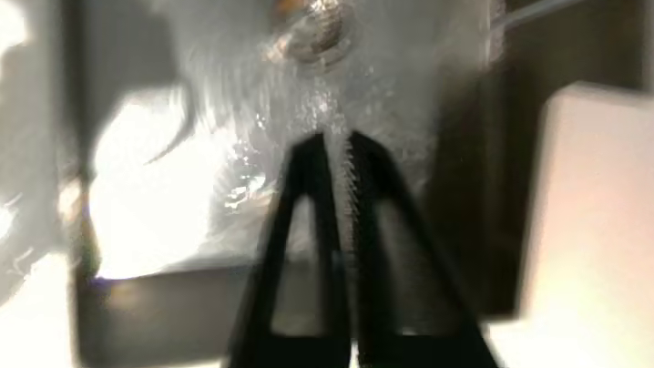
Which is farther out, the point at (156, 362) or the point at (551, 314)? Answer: The point at (551, 314)
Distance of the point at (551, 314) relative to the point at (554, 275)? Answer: 3.4 cm
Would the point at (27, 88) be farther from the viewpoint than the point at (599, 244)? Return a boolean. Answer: False
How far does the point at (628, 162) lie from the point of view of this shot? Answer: 54.1 cm
